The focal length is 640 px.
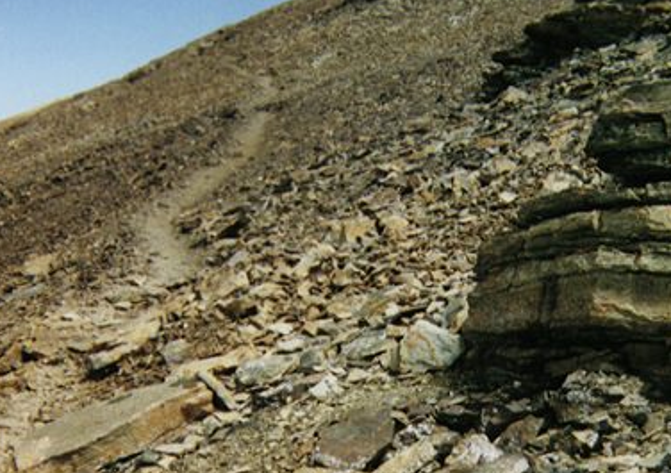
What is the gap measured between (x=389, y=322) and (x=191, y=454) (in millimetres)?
3666

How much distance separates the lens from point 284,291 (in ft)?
42.6

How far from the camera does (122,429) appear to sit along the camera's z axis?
32.1ft

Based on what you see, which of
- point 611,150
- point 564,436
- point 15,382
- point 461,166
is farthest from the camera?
point 461,166

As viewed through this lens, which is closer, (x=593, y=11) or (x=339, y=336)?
(x=339, y=336)

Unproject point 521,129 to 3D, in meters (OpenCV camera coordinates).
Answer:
(4.98, -2.85, 16.71)

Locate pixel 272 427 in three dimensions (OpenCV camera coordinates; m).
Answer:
(-0.87, 2.67, 8.94)

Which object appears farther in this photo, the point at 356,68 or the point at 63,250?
the point at 356,68

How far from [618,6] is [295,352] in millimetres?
16644

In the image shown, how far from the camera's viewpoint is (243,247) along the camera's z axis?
16317mm

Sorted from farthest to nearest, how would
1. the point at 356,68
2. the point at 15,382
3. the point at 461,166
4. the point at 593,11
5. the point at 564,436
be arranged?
the point at 356,68, the point at 593,11, the point at 461,166, the point at 15,382, the point at 564,436

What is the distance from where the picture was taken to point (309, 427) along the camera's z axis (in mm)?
8633

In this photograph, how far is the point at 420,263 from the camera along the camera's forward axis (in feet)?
40.3

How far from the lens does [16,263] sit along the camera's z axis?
18710 millimetres

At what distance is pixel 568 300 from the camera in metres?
7.39

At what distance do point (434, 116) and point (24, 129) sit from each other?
30329mm

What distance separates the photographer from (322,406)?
29.7 ft

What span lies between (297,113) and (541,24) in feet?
36.5

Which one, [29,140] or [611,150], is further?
[29,140]

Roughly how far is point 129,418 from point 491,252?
599 cm

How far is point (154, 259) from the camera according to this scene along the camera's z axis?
683 inches

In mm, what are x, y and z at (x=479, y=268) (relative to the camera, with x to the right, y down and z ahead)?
(2094, 467, 9104)

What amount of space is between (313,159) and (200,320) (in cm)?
979
